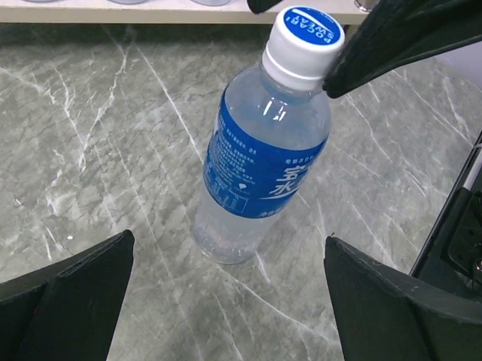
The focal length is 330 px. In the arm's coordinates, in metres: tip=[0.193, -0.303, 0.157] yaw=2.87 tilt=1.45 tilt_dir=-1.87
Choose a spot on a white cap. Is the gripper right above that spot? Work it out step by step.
White cap: at (305, 43)
Going straight down, the gripper lands at: (194, 315)
Offset right in the image ≈ 0.015 m
Offset up in the image ≈ 0.056 m
Image right, in the arm's axes = (cos(yaw), sin(yaw)) = (cos(2.87), sin(2.87)) = (-0.963, 0.268)
Image up, in the arm's axes = (-sin(yaw), cos(yaw)) = (-0.268, -0.963)
Move = offset right × image right + offset up × image up = 0.015 × (-0.963, 0.268) + 0.056 × (-0.268, -0.963) = (-0.029, -0.050) m
Goal = tip + move = (0.193, -0.303) + (-0.029, -0.050) = (0.164, -0.353) m
Distance to move = √((-0.029)² + (-0.050)²) = 0.058 m
Lined up (within 0.02 m)? 0.058 ≥ 0.02, so no
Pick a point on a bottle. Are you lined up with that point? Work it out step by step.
Bottle: at (271, 129)
Going straight down, the gripper lands at: (194, 315)
Offset right in the image ≈ 0.013 m
Offset up in the image ≈ 0.047 m
Image right, in the arm's axes = (cos(yaw), sin(yaw)) = (cos(2.87), sin(2.87)) = (-0.963, 0.268)
Image up, in the arm's axes = (-sin(yaw), cos(yaw)) = (-0.268, -0.963)
Move = offset right × image right + offset up × image up = 0.013 × (-0.963, 0.268) + 0.047 × (-0.268, -0.963) = (-0.025, -0.042) m
Goal = tip + move = (0.193, -0.303) + (-0.025, -0.042) = (0.168, -0.345) m
Distance to move = √((-0.025)² + (-0.042)²) = 0.049 m
Lined up (within 0.02 m)? 0.049 ≥ 0.02, so no
